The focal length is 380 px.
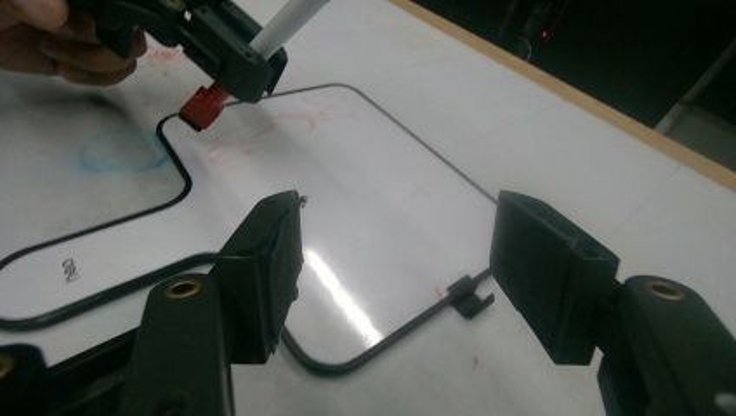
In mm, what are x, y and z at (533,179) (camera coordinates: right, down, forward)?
(124, -21, 281)

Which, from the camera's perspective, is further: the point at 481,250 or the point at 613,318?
the point at 481,250

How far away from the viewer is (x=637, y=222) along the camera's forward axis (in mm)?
266

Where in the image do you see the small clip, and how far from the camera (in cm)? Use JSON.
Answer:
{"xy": [469, 295], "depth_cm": 19.0}

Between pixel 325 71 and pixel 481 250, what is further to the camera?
pixel 325 71

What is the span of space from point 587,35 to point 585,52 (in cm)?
6.9

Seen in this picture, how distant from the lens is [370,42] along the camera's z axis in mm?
411

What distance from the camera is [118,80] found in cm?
22.2

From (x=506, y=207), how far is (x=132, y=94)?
0.909 feet

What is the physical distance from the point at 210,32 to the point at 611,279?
168 millimetres

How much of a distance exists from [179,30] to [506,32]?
5.802ft

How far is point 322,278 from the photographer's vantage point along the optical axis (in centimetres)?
18.1

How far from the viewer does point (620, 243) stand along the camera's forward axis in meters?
0.246

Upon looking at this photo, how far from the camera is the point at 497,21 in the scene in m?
1.516

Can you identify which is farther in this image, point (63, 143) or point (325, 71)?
point (325, 71)

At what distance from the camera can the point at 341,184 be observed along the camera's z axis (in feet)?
0.761

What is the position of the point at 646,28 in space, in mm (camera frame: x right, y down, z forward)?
(1017, -654, 1364)

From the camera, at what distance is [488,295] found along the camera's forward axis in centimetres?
19.5
